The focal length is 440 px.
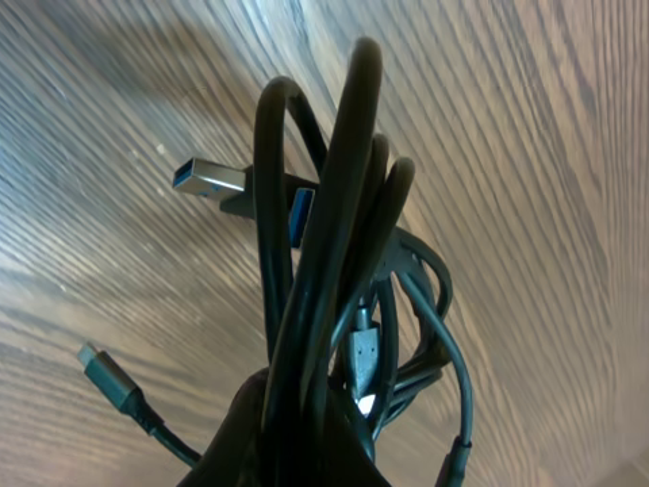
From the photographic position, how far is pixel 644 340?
1.630 ft

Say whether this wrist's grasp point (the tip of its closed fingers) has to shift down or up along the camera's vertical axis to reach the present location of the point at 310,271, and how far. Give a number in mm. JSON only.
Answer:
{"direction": "up", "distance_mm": 29}

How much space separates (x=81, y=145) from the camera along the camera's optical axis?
0.164 metres

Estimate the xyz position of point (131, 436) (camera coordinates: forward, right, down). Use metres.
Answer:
(0.264, -0.120, 0.120)

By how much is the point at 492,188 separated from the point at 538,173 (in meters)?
0.034

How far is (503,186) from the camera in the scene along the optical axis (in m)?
0.272

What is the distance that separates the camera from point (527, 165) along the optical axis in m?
0.271

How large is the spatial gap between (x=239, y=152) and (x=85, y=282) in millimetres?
94

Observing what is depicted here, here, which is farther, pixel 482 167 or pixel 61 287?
pixel 482 167

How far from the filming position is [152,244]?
7.82 inches

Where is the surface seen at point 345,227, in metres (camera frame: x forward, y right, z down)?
(0.075, 0.003, -0.003)

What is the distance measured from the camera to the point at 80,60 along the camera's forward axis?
0.149 meters

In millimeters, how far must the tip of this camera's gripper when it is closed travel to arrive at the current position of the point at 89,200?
132

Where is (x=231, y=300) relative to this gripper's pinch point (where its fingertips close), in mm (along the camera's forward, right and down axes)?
(142, -43, -3)

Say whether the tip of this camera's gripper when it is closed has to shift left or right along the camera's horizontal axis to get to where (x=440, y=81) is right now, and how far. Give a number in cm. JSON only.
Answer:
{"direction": "right", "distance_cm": 6.2}

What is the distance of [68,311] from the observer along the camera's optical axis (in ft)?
0.657

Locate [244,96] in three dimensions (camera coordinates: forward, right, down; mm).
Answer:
(180, -33, -61)

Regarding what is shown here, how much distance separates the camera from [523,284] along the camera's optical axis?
0.341 metres

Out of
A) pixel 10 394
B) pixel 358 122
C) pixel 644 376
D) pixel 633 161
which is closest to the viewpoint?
pixel 358 122

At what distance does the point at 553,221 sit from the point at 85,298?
0.295 meters

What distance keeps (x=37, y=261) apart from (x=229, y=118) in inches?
4.08

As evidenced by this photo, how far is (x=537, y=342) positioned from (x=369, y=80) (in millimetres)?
386

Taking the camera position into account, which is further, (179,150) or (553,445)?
(553,445)

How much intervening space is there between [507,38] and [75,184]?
0.681 ft

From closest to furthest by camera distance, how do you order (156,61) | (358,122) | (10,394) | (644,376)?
(358,122) < (156,61) < (10,394) < (644,376)

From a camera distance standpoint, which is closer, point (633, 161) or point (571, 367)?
point (633, 161)

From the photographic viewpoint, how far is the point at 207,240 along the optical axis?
210mm
